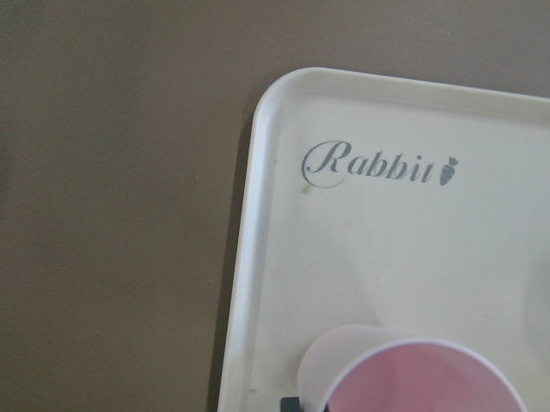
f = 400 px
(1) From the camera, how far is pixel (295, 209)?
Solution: 218 mm
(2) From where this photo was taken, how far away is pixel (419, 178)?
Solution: 224 mm
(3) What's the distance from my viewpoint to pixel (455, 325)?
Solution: 217 mm
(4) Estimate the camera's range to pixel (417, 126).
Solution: 227 mm
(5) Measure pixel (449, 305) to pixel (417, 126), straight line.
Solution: 101 mm
